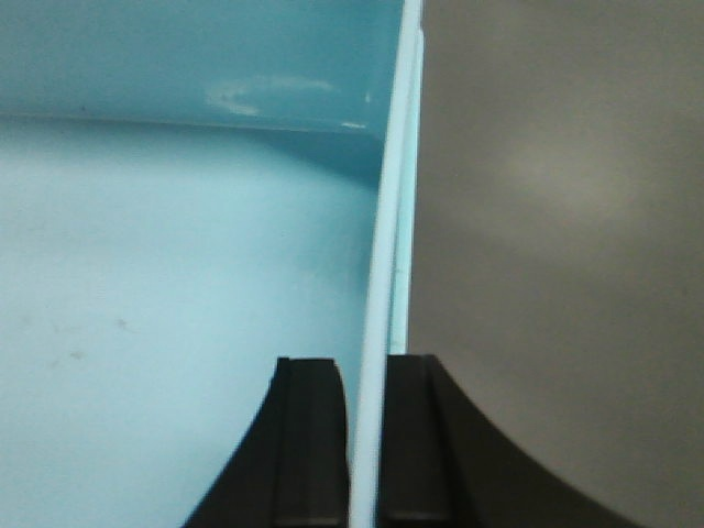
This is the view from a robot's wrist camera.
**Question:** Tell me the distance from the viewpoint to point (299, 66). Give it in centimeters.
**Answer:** 21.7 centimeters

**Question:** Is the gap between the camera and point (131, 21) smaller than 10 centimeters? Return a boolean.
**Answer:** false

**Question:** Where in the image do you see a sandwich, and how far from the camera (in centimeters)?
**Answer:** sandwich not found

